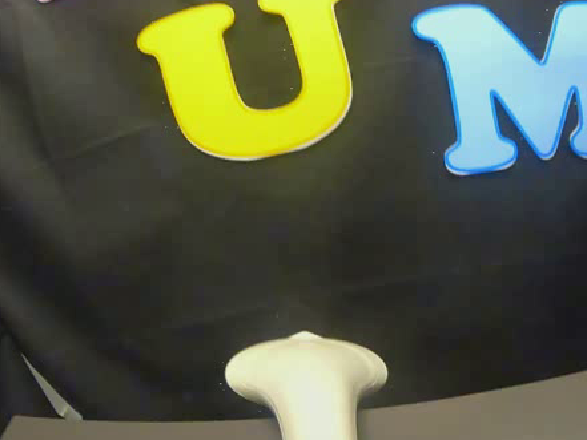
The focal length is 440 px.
Estimate the distance between the camera and the surface at (x=89, y=72). Give it in metres. Digits only.
0.585
In this picture, how far from the camera is the surface at (x=85, y=383), in metres? Digits only.
0.722
depth of the surface at (x=193, y=145)
Give it in metres. Digits only.
0.627
the surface at (x=233, y=180) further than 0.4 meters from cam
True or false?
true
